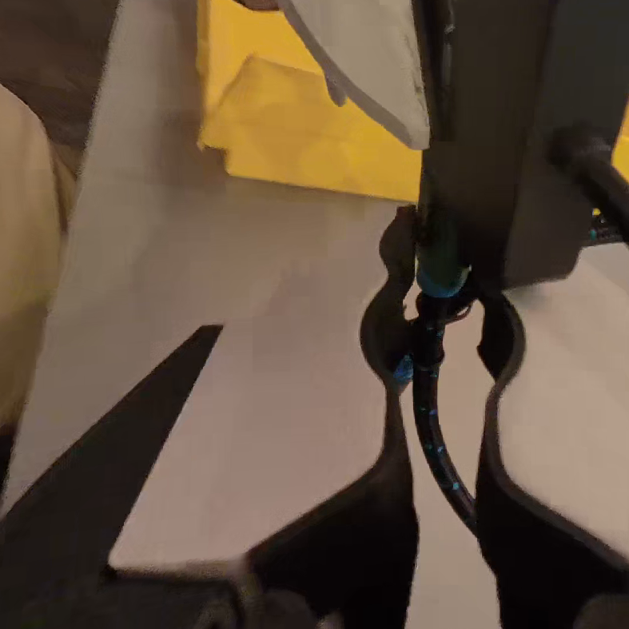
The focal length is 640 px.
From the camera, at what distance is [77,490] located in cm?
7.8

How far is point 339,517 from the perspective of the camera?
7.0 cm

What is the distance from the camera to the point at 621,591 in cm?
6.1

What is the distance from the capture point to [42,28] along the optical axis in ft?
4.442

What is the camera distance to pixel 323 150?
0.369 m

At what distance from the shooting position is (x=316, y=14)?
4.13 inches

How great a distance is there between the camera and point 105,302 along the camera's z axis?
1.123 feet

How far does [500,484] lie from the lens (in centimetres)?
7.0

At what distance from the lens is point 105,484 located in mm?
78
